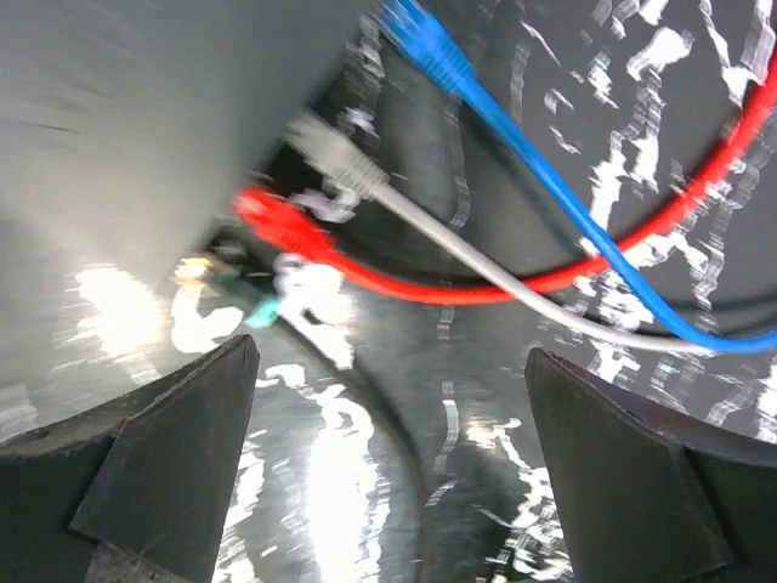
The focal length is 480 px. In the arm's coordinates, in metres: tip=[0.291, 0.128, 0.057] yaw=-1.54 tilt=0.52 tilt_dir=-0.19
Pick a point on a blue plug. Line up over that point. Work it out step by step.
Blue plug: pixel (419, 43)
Where the gripper would land: (374, 303)
Offset right in the picture ≈ 0.014 m
Offset up in the picture ≈ 0.092 m
Picture right, in the arm's axes = (cos(yaw), sin(yaw)) = (cos(-1.54), sin(-1.54)) = (0.031, -1.000)
Picture up, in the arm's axes = (-sin(yaw), cos(yaw)) = (1.000, 0.031)
Move = offset right × picture right + offset up × picture up = 0.014 × (0.031, -1.000) + 0.092 × (1.000, 0.031) = (0.092, -0.011) m
Target = tip + move = (0.291, 0.128) + (0.092, -0.011) = (0.383, 0.117) m
Distance to move = √(0.092² + (-0.011)²) = 0.093 m
Lined up before moving (within 0.02 m)? 0.093 ≥ 0.02, so no
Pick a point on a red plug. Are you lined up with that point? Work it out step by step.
Red plug: pixel (273, 220)
Where the gripper would land: (374, 303)
Offset right in the picture ≈ -0.035 m
Offset up in the picture ≈ 0.039 m
Picture right, in the arm's axes = (cos(yaw), sin(yaw)) = (cos(-1.54), sin(-1.54)) = (0.031, -1.000)
Picture up, in the arm's axes = (-sin(yaw), cos(yaw)) = (1.000, 0.031)
Move = offset right × picture right + offset up × picture up = -0.035 × (0.031, -1.000) + 0.039 × (1.000, 0.031) = (0.038, 0.036) m
Target = tip + move = (0.291, 0.128) + (0.038, 0.036) = (0.329, 0.164) m
Distance to move = √(0.038² + 0.036²) = 0.052 m
Lined up (within 0.02 m)? 0.052 ≥ 0.02, so no
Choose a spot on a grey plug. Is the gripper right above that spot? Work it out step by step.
Grey plug: pixel (335, 146)
Where the gripper would land: (374, 303)
Offset right in the picture ≈ -0.013 m
Offset up in the picture ≈ 0.062 m
Picture right, in the arm's axes = (cos(yaw), sin(yaw)) = (cos(-1.54), sin(-1.54)) = (0.031, -1.000)
Picture up, in the arm's axes = (-sin(yaw), cos(yaw)) = (1.000, 0.031)
Move = offset right × picture right + offset up × picture up = -0.013 × (0.031, -1.000) + 0.062 × (1.000, 0.031) = (0.062, 0.015) m
Target = tip + move = (0.291, 0.128) + (0.062, 0.015) = (0.353, 0.143) m
Distance to move = √(0.062² + 0.015²) = 0.064 m
Lined up (within 0.02 m)? 0.064 ≥ 0.02, so no
